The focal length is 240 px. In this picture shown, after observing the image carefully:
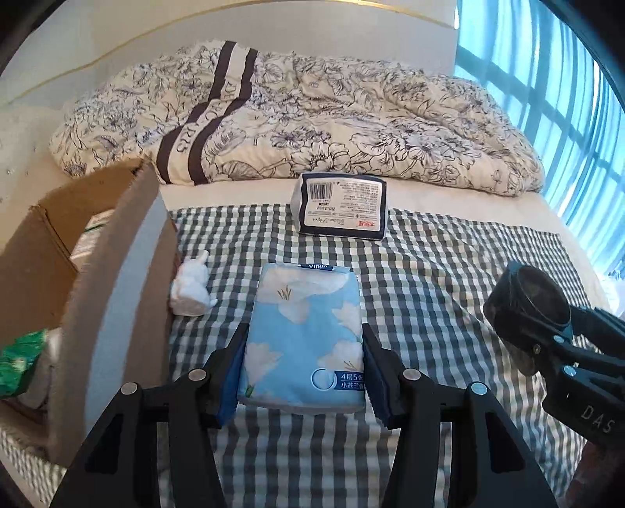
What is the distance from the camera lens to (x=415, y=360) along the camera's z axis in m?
0.203

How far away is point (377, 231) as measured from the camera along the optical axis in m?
0.301

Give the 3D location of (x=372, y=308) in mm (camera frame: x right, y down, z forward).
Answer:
(73, 43, 246)

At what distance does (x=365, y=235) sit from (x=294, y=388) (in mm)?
253

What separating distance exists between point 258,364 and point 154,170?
0.229 metres

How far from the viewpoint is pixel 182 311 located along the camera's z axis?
0.754ft

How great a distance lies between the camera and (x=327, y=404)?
8.2 cm

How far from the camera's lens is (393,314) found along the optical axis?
23.9 cm

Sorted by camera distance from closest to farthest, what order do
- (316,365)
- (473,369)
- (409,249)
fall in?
(316,365) < (473,369) < (409,249)

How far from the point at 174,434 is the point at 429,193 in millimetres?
493

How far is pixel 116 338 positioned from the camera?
0.371 ft

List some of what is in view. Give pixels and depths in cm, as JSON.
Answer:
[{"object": "checked cloth", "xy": [449, 266], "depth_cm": 28.3}, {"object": "pale blue tissue pack", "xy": [303, 336], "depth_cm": 9.9}, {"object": "dark-edged tissue pack", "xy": [342, 205], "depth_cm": 29.9}, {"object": "small white figurine", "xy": [191, 289], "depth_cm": 22.1}, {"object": "rumpled floral quilt", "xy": [352, 129], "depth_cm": 41.3}, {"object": "open cardboard box", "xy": [113, 274], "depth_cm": 12.4}]

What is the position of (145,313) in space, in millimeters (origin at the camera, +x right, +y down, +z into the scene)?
(-125, 36, 160)

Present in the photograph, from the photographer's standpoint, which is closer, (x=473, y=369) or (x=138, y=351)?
(x=138, y=351)

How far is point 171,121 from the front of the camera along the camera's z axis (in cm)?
47.7

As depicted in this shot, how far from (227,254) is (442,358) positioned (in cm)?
28.0

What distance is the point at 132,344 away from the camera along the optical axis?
13.0 cm

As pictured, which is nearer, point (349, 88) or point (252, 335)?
point (252, 335)
